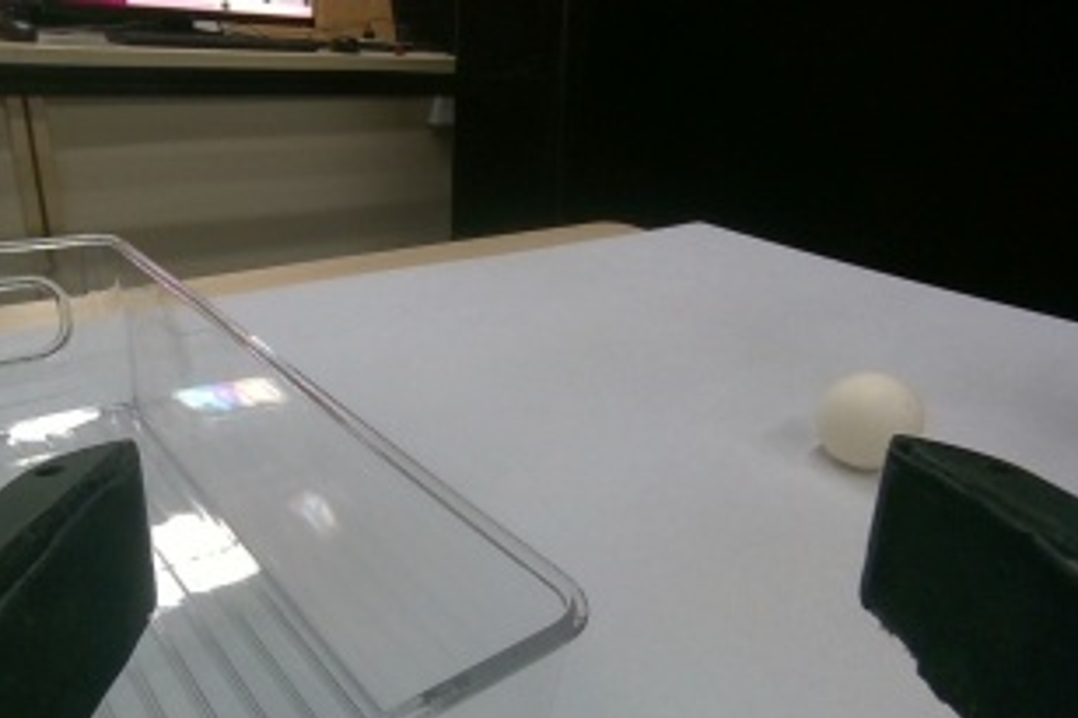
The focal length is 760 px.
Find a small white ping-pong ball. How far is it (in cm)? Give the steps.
Position in the image: (869, 411)
Opposite edges: (825, 451), (903, 386)
Size in the image = sqrt((903 - 825)^2 + (451 - 386)^2) = 102 px
Physical size: about 3.8 cm
Depth = focal length * physical size / size in the image = 760 * 3.8 / 102 = 28.3 cm
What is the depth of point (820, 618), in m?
0.24
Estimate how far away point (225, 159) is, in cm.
156.7
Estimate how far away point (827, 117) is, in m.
1.00
